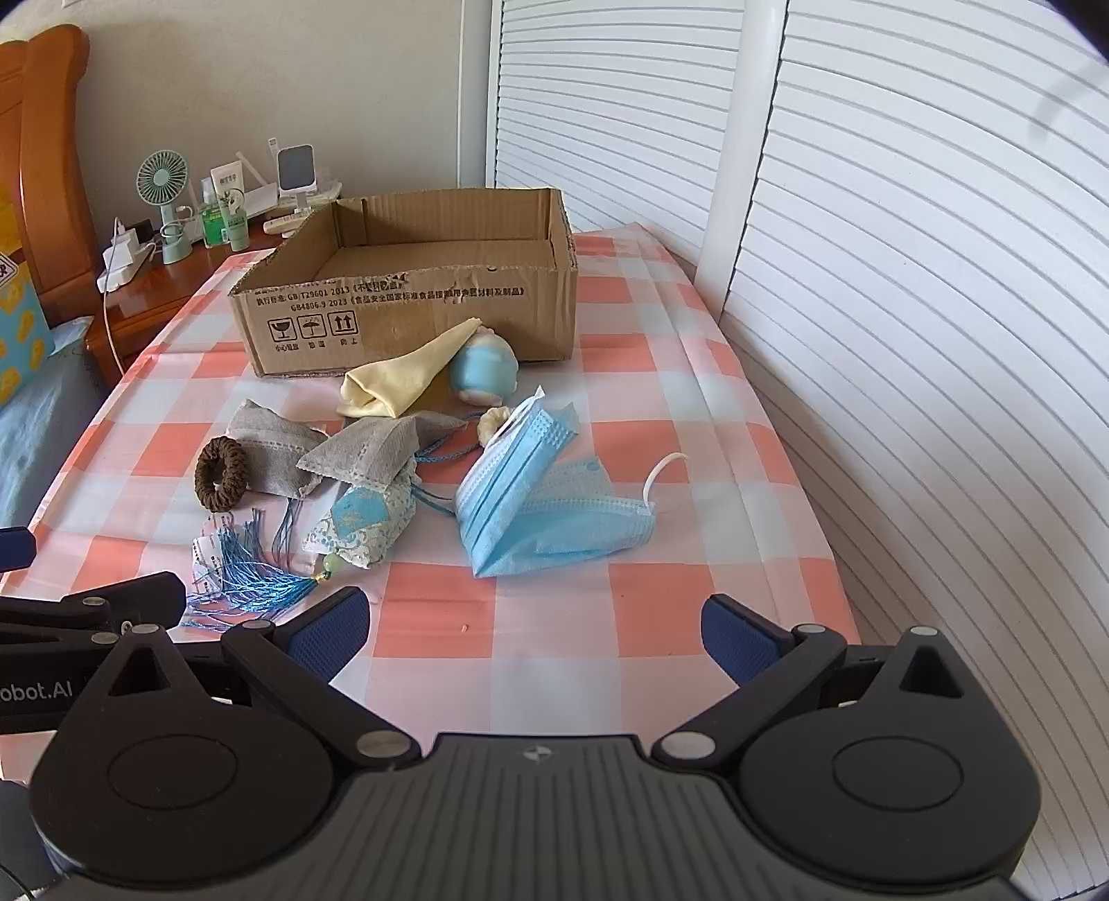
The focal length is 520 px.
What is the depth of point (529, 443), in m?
0.240
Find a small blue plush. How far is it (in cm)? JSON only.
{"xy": [482, 371], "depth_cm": 32.3}
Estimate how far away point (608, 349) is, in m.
0.402
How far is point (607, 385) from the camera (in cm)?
36.9
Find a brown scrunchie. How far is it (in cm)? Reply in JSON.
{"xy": [220, 473], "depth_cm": 27.9}
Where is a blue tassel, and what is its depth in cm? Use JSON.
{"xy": [263, 580], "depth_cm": 24.0}
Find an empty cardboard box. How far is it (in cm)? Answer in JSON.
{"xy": [416, 305], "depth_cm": 33.5}
